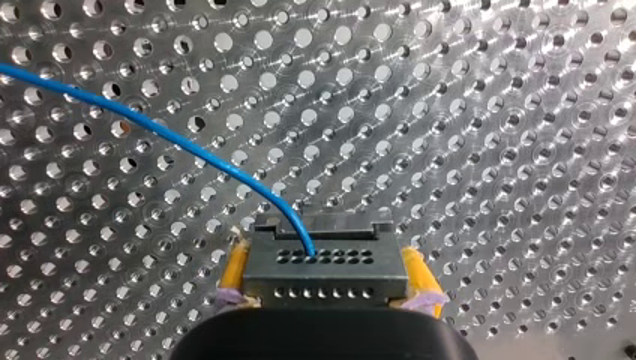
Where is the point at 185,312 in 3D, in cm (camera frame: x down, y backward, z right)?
(7.5, -28.4, -8.4)

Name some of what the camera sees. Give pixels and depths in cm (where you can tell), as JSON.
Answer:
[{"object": "blue cable", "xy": [150, 128]}, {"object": "connector", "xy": [323, 272]}, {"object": "perforated table", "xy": [486, 150], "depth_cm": 25.4}]

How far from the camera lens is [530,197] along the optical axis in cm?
26.6

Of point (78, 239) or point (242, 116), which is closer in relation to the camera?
point (242, 116)

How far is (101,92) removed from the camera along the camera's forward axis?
233 mm

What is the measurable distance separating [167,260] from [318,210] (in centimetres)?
9.5

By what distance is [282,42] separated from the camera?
0.23m

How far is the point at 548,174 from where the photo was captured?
261 millimetres

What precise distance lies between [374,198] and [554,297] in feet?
0.46

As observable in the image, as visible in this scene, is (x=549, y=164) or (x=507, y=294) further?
(x=507, y=294)

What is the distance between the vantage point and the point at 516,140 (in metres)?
0.25

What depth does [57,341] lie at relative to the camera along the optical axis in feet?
0.94

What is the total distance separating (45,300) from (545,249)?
30.7cm

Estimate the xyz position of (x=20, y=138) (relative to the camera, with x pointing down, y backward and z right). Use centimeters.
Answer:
(-2.9, -24.0, -15.9)

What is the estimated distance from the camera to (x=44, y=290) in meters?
0.27

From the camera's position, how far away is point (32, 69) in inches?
8.98

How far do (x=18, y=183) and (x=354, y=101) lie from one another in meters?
0.19
